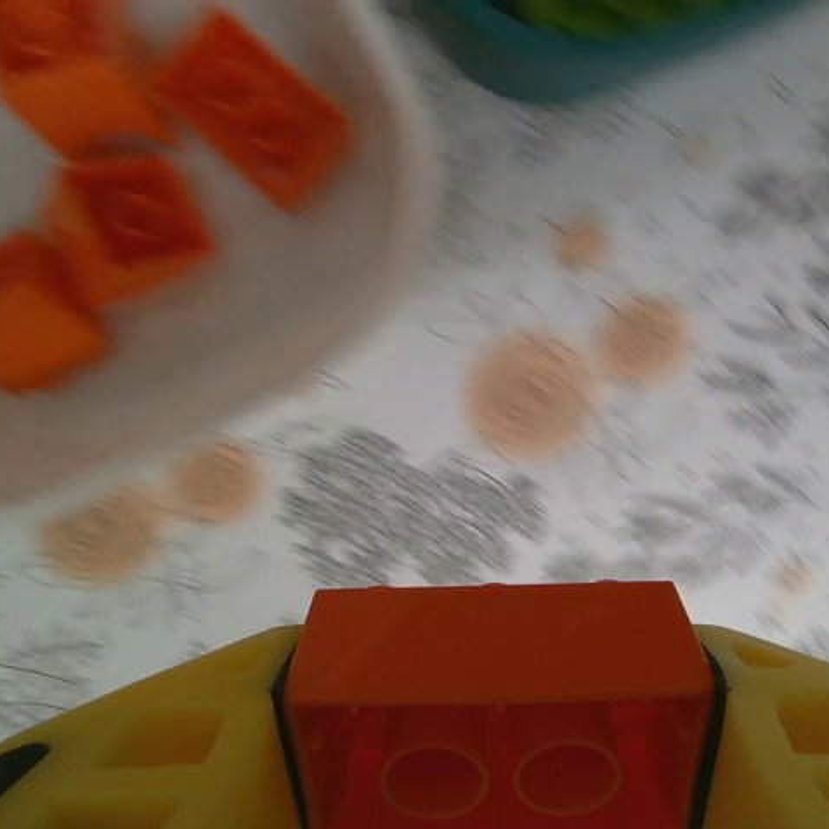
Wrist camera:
Someone faces the lens and wants the orange lego near [254, 108]. Starting from the orange brick near [129, 229], which way should they reach, their right or left?
Left
If a robot asked for the leftmost of the orange brick near [129, 229] and the orange lego near [254, 108] picked the orange brick near [129, 229], did it make a mistake?
No
